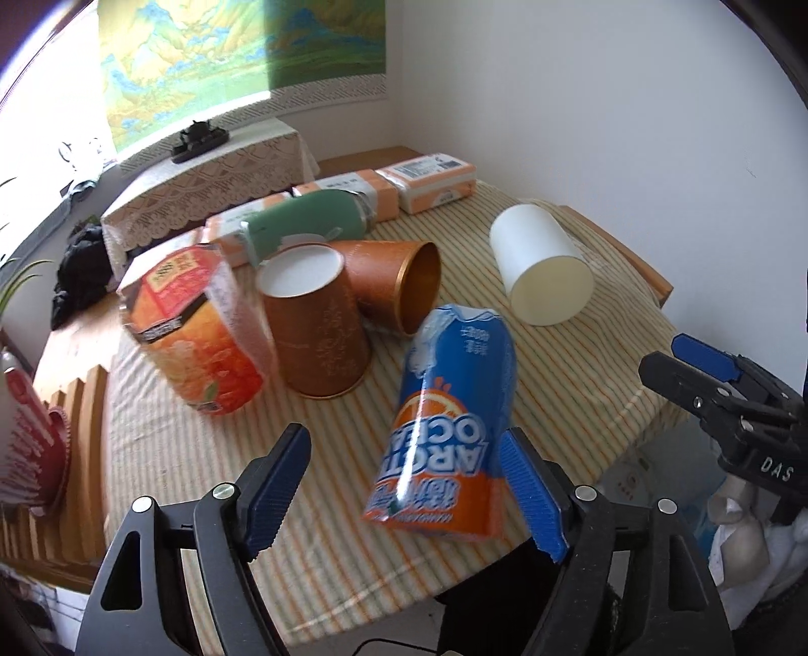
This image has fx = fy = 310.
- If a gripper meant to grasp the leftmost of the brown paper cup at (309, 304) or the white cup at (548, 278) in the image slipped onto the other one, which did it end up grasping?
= the white cup
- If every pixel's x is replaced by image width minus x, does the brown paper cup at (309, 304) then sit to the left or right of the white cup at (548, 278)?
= right
